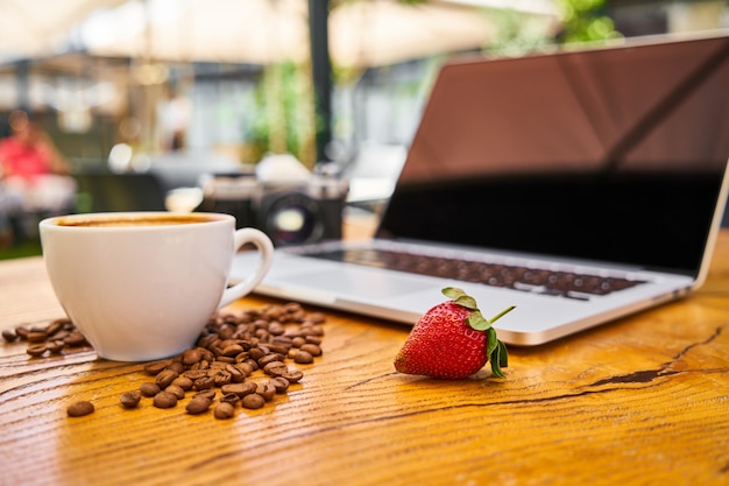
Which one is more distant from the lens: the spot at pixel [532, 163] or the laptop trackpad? My answer is the spot at pixel [532, 163].
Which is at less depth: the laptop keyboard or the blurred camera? Looks like the laptop keyboard.
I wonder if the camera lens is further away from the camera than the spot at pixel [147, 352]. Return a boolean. true
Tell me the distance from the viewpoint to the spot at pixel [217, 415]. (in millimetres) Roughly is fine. 509 mm or so.
